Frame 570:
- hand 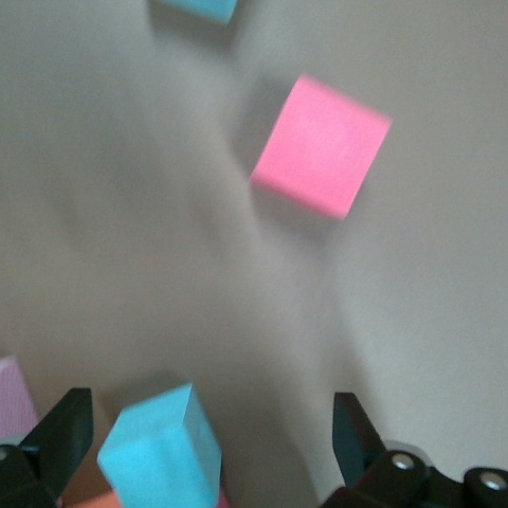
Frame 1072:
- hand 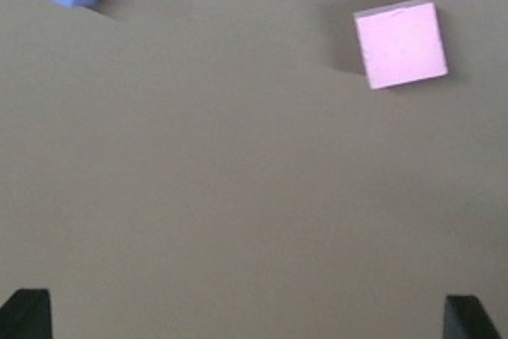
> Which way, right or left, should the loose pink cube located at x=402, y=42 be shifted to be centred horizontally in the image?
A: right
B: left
B
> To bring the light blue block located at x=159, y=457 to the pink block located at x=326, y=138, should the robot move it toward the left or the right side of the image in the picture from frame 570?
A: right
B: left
A
